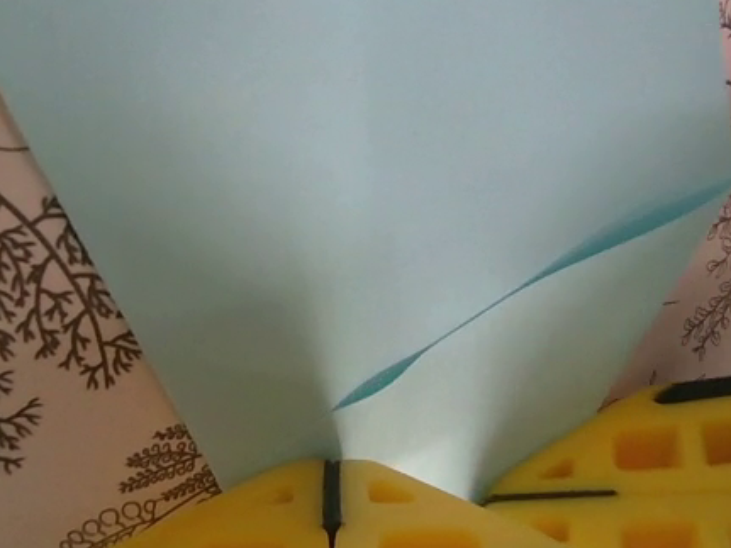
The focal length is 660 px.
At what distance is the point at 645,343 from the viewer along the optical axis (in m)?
0.127

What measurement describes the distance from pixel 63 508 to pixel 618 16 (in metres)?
0.097

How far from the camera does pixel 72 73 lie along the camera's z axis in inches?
2.33

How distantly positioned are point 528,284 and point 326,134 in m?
0.043

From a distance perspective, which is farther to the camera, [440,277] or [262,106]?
[440,277]

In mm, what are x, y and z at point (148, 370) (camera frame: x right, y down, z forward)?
(-25, 11, 74)

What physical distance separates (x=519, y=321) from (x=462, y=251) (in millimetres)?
19

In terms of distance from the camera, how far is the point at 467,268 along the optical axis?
0.312 ft

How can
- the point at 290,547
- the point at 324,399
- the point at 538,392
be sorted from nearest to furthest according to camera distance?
the point at 290,547, the point at 324,399, the point at 538,392

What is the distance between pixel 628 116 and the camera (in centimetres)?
10.2

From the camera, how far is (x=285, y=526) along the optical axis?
72 millimetres

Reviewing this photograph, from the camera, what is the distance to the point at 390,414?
0.097 metres

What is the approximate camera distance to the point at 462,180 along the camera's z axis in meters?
0.089

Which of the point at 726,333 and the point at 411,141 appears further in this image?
the point at 726,333

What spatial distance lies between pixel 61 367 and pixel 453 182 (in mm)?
53

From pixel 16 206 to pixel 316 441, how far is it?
50 mm

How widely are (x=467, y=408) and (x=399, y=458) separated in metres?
0.013

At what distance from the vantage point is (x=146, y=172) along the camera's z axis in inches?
2.61

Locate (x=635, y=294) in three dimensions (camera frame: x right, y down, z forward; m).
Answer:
(0.047, 0.003, 0.119)

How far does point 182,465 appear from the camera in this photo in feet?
0.267

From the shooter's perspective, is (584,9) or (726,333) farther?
(726,333)

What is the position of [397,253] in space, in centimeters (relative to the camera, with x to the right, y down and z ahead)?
(0.4, -0.3, 8.8)

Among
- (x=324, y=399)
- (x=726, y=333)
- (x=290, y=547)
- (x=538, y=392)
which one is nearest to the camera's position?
(x=290, y=547)
